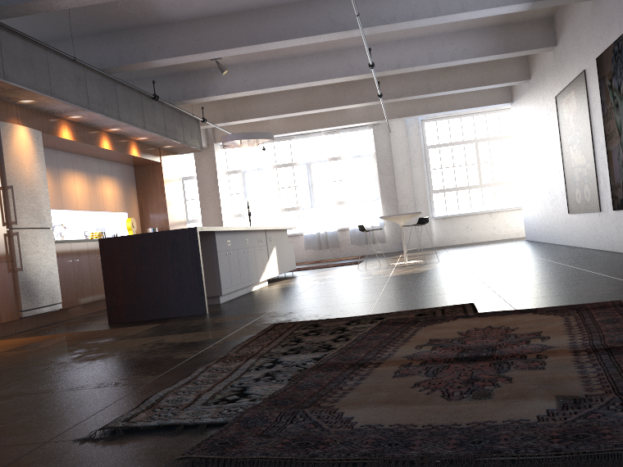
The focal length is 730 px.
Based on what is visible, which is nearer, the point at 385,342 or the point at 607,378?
the point at 607,378

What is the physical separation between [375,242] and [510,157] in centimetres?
461

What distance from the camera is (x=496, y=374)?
304 cm

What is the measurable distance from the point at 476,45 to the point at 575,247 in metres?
3.90

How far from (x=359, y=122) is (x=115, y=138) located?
8.32m

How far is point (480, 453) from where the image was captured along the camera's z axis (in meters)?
2.08

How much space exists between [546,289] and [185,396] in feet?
13.1

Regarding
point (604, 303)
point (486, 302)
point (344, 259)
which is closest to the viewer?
point (604, 303)

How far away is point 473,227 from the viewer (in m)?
21.1

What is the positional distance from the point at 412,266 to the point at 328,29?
14.4ft

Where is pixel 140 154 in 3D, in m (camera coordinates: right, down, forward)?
(-2.98, -1.38, 12.74)

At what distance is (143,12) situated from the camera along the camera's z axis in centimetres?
984

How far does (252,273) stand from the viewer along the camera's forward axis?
1085 centimetres

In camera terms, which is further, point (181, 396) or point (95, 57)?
point (95, 57)

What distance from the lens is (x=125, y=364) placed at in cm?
481

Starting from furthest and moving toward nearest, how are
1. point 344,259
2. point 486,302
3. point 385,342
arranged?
point 344,259
point 486,302
point 385,342

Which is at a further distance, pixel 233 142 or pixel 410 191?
pixel 410 191

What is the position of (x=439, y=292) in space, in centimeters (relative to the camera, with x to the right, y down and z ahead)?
(128, 59, 720)

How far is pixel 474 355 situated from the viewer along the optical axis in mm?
3471

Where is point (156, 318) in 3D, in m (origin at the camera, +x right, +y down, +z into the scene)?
(-1.72, 0.94, 8.03)

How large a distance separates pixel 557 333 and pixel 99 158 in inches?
389

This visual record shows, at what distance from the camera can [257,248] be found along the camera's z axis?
448 inches

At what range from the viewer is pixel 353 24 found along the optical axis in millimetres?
10009
